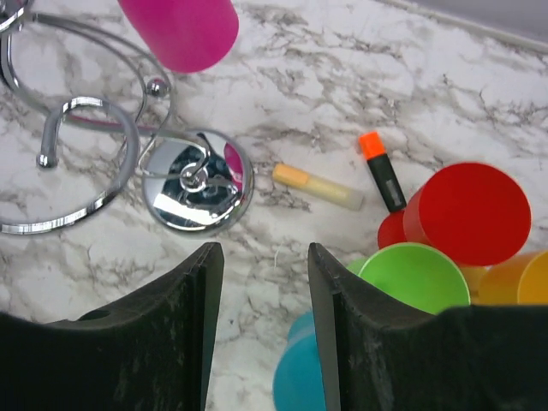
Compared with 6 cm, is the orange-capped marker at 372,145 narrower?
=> yes
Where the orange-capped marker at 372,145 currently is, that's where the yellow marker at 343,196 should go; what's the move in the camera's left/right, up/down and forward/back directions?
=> right by 3.8 cm, up by 6.5 cm, forward by 0.7 cm
